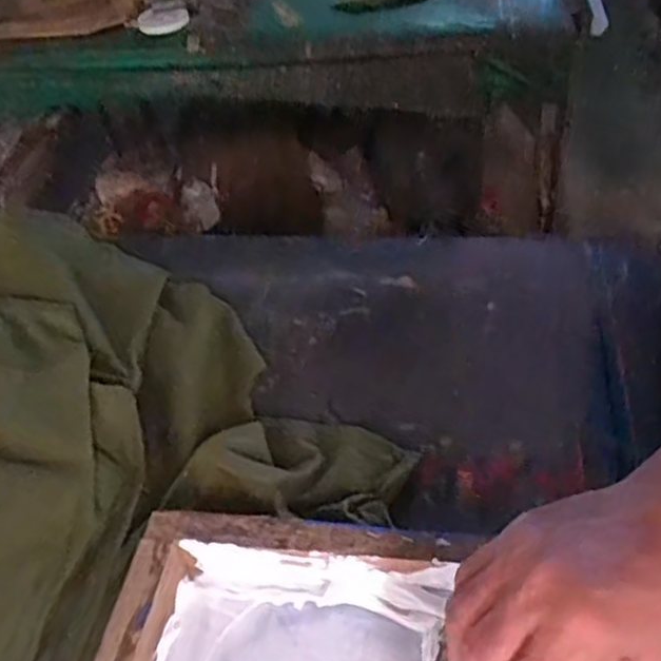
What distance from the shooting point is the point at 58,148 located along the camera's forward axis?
1.52m

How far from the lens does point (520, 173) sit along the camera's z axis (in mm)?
1628

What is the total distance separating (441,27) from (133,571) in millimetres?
1064

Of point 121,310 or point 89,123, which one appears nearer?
point 121,310

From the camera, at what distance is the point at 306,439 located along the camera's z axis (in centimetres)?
61.6

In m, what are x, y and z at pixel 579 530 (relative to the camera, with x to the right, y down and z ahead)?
(0.124, 0.100, 0.358)

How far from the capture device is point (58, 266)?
2.444 ft

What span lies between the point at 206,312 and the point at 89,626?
0.975 feet

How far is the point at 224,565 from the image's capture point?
0.54 m

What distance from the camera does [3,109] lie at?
1472 millimetres

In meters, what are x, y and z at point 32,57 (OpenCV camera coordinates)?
(-0.559, -0.516, 1.393)

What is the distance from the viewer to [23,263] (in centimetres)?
75.7

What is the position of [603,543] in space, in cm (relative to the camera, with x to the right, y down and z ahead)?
(13.3, 10.4, 34.9)

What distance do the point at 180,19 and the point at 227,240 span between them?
2.257 ft

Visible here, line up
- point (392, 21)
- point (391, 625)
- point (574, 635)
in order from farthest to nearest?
point (392, 21), point (391, 625), point (574, 635)

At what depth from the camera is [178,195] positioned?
2178 mm

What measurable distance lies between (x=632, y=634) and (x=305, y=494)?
29.5 cm

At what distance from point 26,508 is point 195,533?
0.14m

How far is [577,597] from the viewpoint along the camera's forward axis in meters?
0.33

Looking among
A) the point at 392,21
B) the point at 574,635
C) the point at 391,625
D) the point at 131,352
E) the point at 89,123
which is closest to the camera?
the point at 574,635

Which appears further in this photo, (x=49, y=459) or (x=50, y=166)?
(x=50, y=166)

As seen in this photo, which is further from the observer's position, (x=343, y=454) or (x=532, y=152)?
(x=532, y=152)

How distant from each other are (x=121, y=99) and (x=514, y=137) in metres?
0.78
